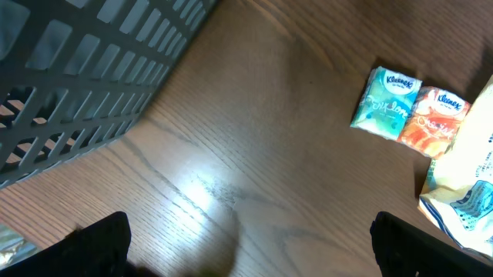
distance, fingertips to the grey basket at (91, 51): 6 in
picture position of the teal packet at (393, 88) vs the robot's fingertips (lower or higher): higher
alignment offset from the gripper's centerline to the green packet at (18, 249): left 13 in, down 9 in
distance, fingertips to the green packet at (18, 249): 17 in
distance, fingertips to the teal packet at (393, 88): 10 in
